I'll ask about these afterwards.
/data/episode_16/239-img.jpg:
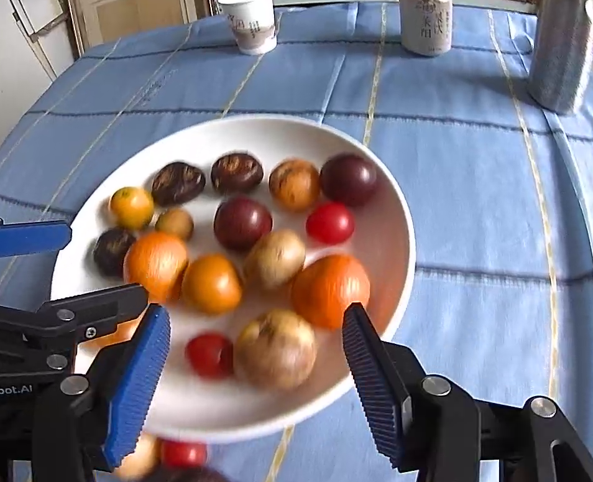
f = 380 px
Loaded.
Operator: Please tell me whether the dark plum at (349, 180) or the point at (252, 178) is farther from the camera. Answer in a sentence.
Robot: The farther one is the point at (252, 178).
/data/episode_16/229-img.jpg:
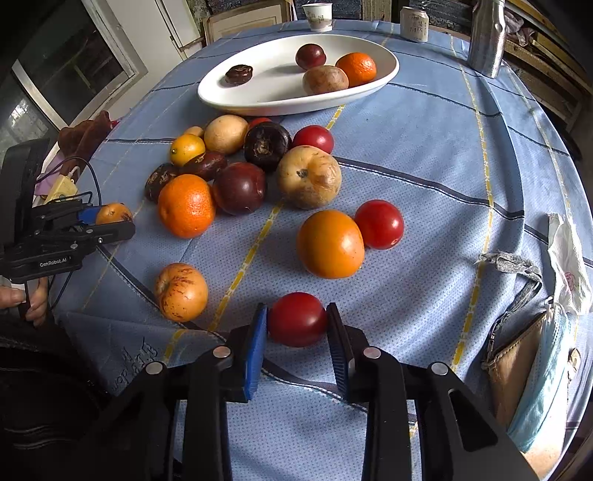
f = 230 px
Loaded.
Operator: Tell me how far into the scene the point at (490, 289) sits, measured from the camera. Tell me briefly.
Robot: 11 cm or so.
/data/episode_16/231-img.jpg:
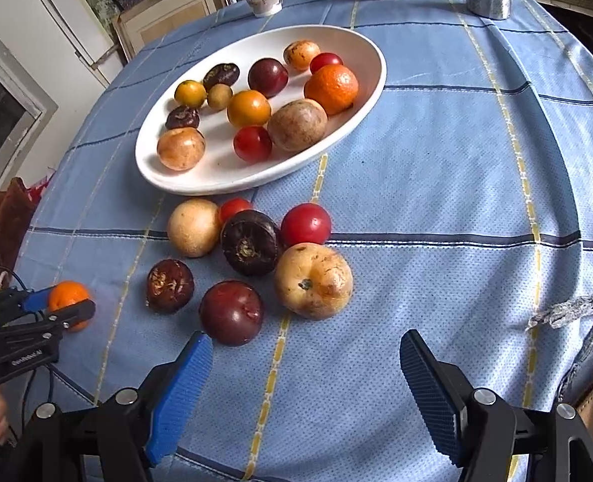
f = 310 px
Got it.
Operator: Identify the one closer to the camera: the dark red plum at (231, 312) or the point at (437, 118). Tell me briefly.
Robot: Looks like the dark red plum at (231, 312).
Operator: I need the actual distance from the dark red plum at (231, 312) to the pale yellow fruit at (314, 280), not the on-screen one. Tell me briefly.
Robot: Estimated: 5 cm.
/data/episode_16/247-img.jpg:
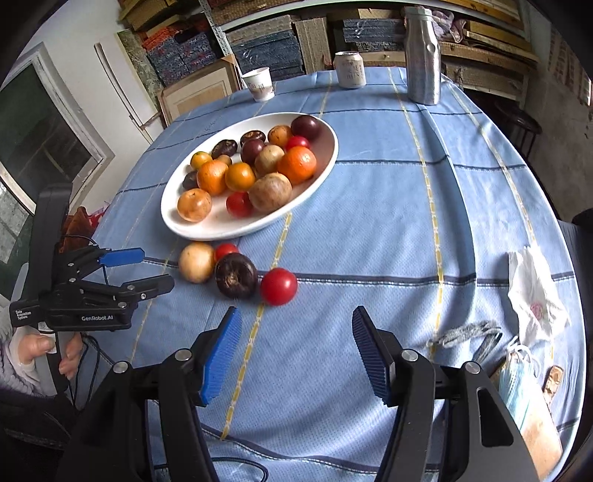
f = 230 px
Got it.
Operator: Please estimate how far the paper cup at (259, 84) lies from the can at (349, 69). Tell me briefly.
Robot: approx 22 cm
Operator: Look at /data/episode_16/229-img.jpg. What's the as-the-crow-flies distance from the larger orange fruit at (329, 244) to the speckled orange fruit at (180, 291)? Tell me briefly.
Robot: Estimated: 9 cm.
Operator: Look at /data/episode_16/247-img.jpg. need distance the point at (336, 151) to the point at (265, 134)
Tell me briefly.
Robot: Looks like 16 cm.
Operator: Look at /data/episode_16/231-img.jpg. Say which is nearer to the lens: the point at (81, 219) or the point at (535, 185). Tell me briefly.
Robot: Closer: the point at (535, 185)
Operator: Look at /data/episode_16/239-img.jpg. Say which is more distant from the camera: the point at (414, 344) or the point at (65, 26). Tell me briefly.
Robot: Looks like the point at (65, 26).
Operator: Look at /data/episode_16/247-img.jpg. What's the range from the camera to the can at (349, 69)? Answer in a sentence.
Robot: That's 37 cm.
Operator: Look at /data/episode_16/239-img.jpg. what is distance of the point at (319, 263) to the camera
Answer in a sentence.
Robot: It's about 21 cm away.
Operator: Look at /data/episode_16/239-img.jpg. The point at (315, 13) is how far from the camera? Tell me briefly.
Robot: 50 cm.
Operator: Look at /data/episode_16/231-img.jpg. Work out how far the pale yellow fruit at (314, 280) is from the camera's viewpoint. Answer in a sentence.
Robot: It's 16 cm away.
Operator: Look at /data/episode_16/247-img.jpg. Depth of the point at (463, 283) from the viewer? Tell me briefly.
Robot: Around 16 cm.
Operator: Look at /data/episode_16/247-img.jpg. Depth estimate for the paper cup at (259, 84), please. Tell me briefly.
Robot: Roughly 44 cm from the viewpoint.
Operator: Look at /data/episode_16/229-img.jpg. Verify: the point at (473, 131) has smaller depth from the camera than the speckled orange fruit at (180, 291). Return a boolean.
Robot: False
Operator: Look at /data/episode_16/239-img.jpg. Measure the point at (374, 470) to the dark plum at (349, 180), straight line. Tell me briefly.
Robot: About 18 cm.
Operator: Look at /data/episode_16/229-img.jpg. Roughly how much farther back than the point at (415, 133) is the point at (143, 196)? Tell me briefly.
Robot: By about 3 cm.
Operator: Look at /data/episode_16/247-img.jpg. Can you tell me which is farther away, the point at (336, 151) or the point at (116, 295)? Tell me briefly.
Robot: The point at (336, 151), I'd say.
